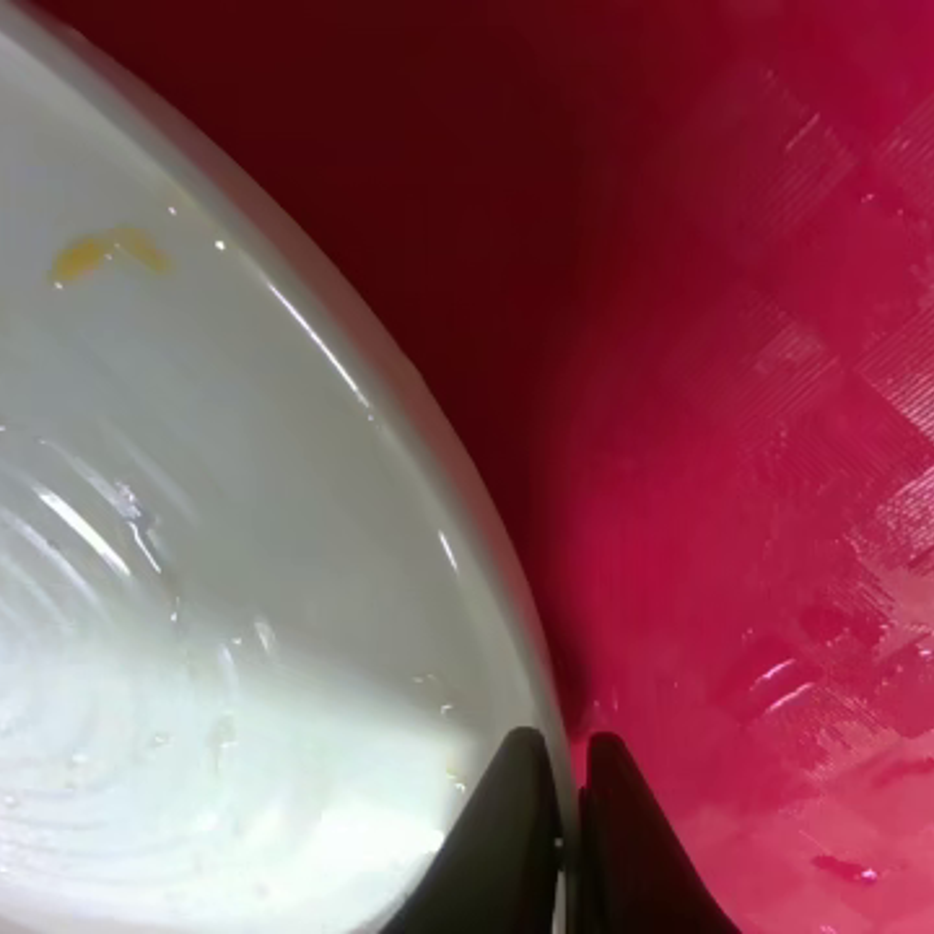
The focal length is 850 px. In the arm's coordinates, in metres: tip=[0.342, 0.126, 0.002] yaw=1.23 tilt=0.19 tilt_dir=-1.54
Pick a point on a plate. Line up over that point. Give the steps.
Plate: at (50, 572)
Spot straight below the gripper: (573, 722)
Offset right in the image ≈ -0.065 m
Offset up in the image ≈ 0.015 m
Image right, in the arm's axes = (cos(yaw), sin(yaw)) = (cos(1.23), sin(1.23)) = (0.334, 0.942)
Image up, in the arm's axes = (-sin(yaw), cos(yaw)) = (-0.942, 0.334)
Move = offset right * image right + offset up * image up = -0.065 * (0.334, 0.942) + 0.015 * (-0.942, 0.334) = (-0.036, -0.056) m
Target = tip + move = (0.342, 0.126) + (-0.036, -0.056) = (0.306, 0.070) m
Distance to move = sqrt((-0.036)^2 + (-0.056)^2) = 0.067 m
Lined up to begin with (within 0.02 m)? 0.067 >= 0.02, so no
